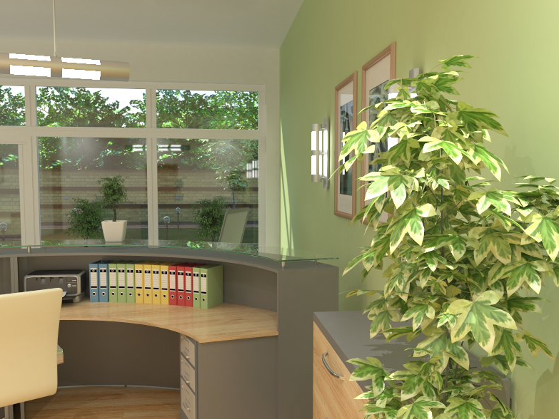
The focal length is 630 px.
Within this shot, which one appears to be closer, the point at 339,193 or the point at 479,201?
the point at 479,201

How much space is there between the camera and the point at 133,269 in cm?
463

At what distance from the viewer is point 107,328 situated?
4.93 meters

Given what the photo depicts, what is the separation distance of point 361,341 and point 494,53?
1.17m

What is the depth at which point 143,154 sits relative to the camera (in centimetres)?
929

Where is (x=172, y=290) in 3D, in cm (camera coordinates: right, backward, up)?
(-76, -454, -58)

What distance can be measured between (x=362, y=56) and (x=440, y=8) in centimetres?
143

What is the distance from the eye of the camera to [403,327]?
159cm

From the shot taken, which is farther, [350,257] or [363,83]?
[350,257]

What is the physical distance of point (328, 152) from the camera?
5269 mm

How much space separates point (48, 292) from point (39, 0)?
4756 mm

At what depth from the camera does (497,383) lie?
59.7 inches

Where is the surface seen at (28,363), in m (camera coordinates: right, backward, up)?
(-1.28, -3.27, -0.79)

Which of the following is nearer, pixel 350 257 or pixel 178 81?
pixel 350 257

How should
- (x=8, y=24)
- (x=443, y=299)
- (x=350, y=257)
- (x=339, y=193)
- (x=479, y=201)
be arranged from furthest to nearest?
(x=8, y=24)
(x=339, y=193)
(x=350, y=257)
(x=443, y=299)
(x=479, y=201)

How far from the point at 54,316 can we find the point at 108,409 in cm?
143

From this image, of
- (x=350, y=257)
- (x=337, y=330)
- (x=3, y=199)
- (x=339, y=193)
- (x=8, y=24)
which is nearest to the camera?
(x=337, y=330)

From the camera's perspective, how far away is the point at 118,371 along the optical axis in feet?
16.2

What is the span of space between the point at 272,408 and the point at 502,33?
2.56 meters

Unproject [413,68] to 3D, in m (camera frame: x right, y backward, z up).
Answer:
(0.64, -3.02, 0.68)

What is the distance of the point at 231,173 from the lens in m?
9.43

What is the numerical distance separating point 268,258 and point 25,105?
6.52m

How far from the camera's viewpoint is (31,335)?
325cm
